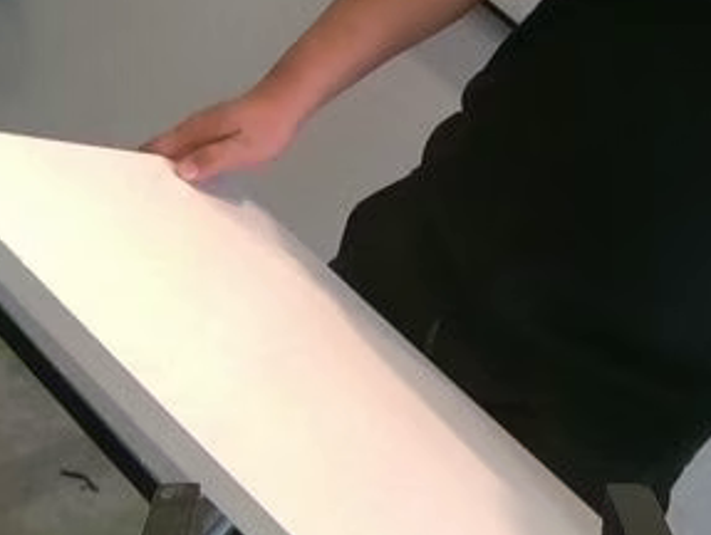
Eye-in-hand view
Could you estimate how far the spot at pixel (303, 494) is from the camera? Round it.
Answer: Around 46 cm
Roughly how far is the spot at pixel (26, 330) from the spot at pixel (296, 221) in the actual scene? Round it.
Answer: Around 59 cm
Which one's nearer, the spot at pixel (191, 130) or the spot at pixel (26, 330)?
Answer: The spot at pixel (191, 130)
The spot at pixel (11, 216) or the spot at pixel (533, 466): which one is nearer the camera?
Answer: The spot at pixel (11, 216)
What's nearer the camera in this picture, the spot at pixel (630, 68) or the spot at pixel (296, 221)?
Answer: The spot at pixel (630, 68)
